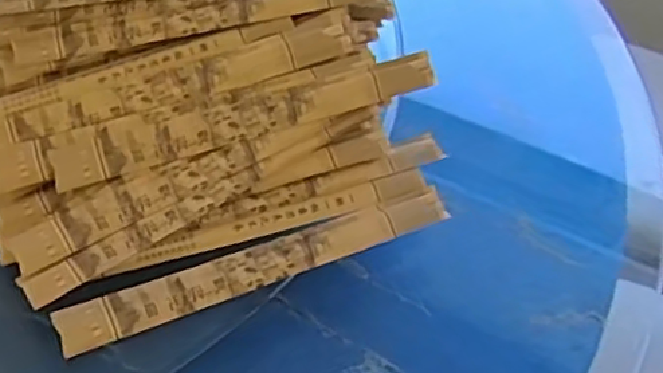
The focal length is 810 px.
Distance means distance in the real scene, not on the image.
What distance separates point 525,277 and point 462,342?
0.079 m

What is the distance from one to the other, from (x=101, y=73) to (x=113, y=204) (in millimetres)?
97

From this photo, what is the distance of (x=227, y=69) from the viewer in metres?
0.522

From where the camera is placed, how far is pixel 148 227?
18.72 inches

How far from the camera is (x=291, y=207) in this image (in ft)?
1.709

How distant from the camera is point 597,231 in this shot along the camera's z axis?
59.7 cm

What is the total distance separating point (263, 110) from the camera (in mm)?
515

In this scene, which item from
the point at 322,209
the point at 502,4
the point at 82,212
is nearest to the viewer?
the point at 82,212

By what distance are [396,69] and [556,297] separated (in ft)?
0.611

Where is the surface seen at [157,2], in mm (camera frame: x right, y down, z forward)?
(-118, -125, 541)

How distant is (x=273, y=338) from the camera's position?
50.2cm

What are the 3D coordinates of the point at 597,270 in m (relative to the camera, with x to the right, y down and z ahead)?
(0.185, 0.058, 0.572)

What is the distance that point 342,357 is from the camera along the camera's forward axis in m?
0.501

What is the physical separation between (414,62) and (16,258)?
0.280 meters

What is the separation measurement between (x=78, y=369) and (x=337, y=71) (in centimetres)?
24.9

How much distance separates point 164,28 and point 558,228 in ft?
1.035

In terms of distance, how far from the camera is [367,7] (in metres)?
0.585

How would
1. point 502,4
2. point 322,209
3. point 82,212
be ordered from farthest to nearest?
point 502,4
point 322,209
point 82,212

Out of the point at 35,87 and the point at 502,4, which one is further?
the point at 502,4

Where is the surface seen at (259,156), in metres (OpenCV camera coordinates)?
(-0.046, -0.019, 0.513)

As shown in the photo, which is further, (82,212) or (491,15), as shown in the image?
(491,15)

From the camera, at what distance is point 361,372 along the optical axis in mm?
493
